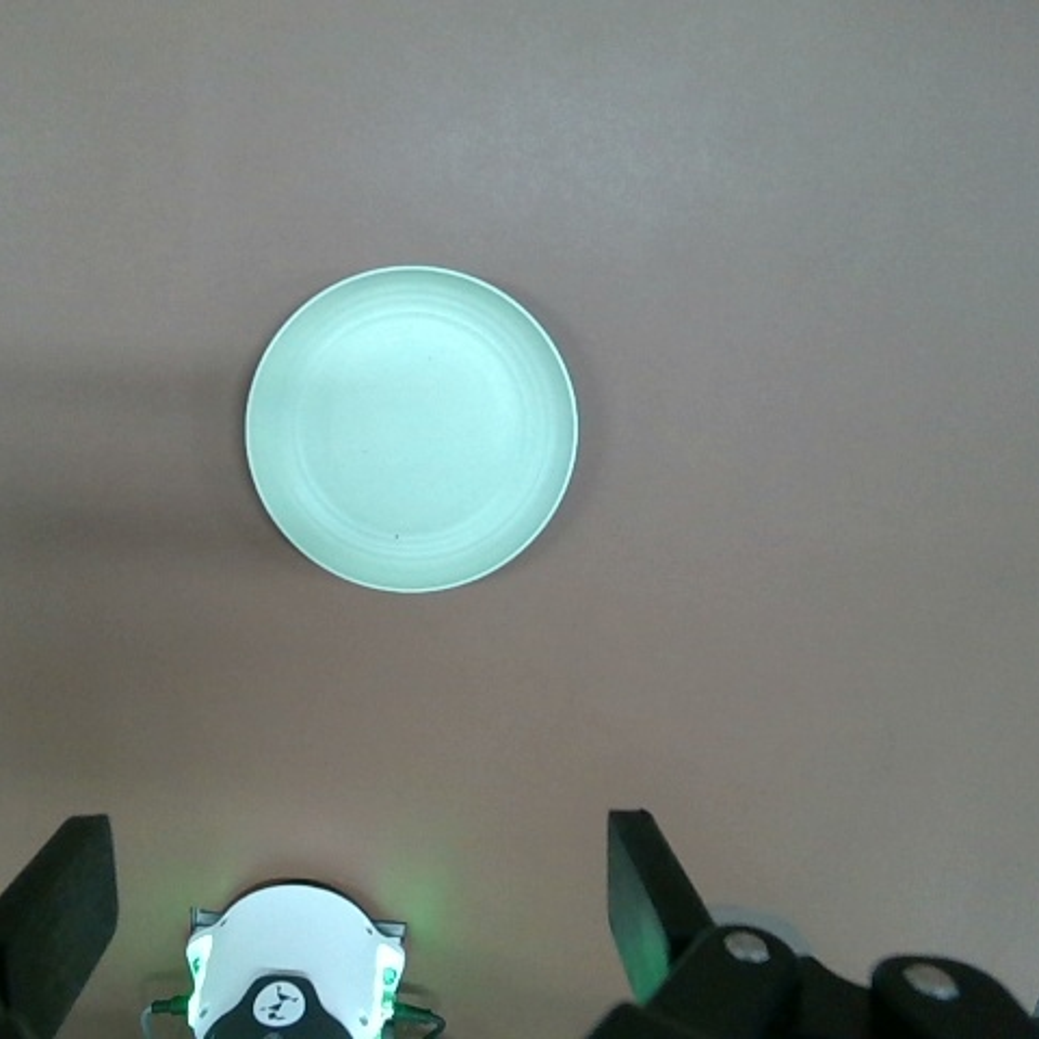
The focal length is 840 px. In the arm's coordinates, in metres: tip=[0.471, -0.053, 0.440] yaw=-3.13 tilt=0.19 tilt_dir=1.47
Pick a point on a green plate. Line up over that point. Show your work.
Green plate: pixel (412, 429)
Where the gripper would land: (406, 420)
Gap right in the picture ≈ 0.004 m
Gap up in the picture ≈ -0.007 m
Picture right, in the arm's axes = (cos(yaw), sin(yaw)) = (cos(-3.13), sin(-3.13)) = (-1.000, -0.012)
Picture up, in the arm's axes = (-sin(yaw), cos(yaw)) = (0.012, -1.000)
Move = gap right × picture right + gap up × picture up = 0.004 × (-1.000, -0.012) + (-0.007) × (0.012, -1.000) = (-0.004, 0.007) m
Target = tip + move = (0.471, -0.053) + (-0.004, 0.007) = (0.467, -0.046) m
Length of the move = √((-0.004)² + 0.007²) = 0.008 m
Lined up before moving (within 0.02 m)? 0.008 < 0.02, so yes
